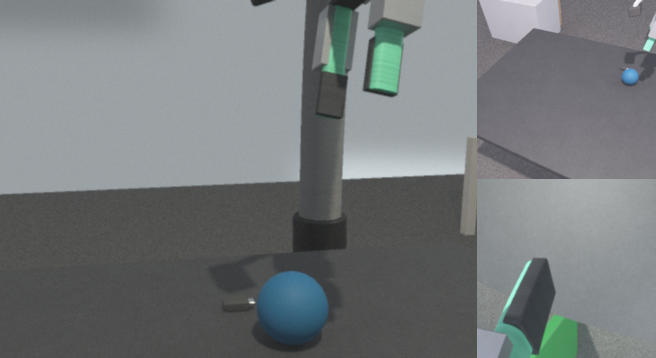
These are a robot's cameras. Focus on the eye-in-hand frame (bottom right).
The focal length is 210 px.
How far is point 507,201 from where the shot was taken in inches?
15.83

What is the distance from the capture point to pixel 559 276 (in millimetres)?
416

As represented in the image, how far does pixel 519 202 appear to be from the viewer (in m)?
0.388

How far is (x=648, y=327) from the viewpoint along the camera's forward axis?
1.236ft

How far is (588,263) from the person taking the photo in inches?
14.67

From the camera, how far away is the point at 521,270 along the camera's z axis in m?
0.462
